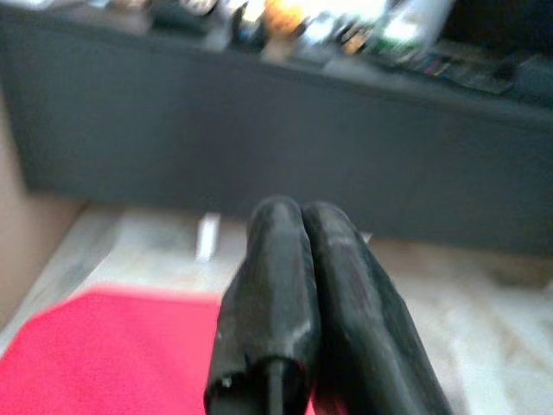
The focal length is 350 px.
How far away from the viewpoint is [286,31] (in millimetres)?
800

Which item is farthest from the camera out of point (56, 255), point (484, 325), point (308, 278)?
point (484, 325)

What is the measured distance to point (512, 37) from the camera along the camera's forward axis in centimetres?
85.8

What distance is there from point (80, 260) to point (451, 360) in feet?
3.043

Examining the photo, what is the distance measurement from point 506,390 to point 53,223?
1170 millimetres

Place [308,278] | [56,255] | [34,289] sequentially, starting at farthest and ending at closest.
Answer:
[56,255]
[34,289]
[308,278]

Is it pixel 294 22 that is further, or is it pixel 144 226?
pixel 144 226

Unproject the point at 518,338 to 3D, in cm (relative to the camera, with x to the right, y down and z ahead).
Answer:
(67.2, 36.8, 94.2)

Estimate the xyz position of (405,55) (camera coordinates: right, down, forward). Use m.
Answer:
(0.312, -0.351, 0.813)

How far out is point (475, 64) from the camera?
852 millimetres

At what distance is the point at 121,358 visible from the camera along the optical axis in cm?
23.6

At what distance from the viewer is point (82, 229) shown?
906mm

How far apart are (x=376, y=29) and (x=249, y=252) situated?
3.276ft

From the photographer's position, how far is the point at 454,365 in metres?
0.830

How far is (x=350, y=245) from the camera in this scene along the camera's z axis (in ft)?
0.229

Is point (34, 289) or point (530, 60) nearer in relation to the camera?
point (34, 289)

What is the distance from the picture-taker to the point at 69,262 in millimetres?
816

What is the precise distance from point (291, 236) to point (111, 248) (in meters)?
0.910

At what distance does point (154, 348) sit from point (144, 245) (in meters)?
0.711

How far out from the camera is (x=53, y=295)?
746 millimetres

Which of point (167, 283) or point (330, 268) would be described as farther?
point (167, 283)

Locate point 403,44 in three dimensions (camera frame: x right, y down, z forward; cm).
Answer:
(32.2, -39.8, 85.5)

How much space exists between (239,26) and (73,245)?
0.651 metres
